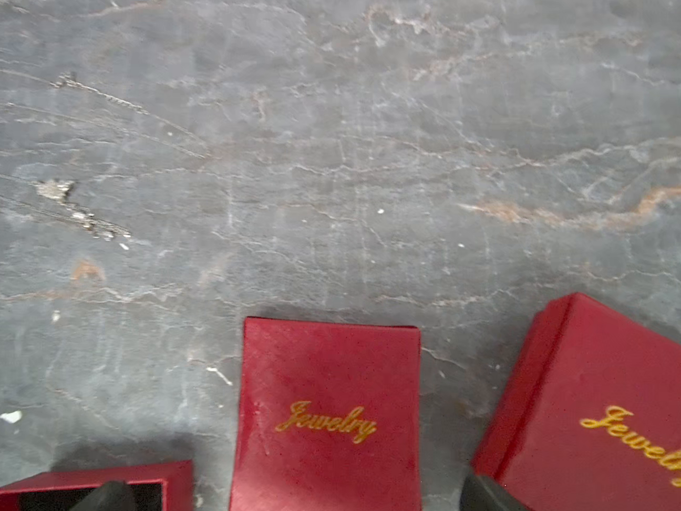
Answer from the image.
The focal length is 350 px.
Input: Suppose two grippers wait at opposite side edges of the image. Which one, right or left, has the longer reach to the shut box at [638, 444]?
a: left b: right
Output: a
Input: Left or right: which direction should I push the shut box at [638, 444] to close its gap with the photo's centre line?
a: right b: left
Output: b
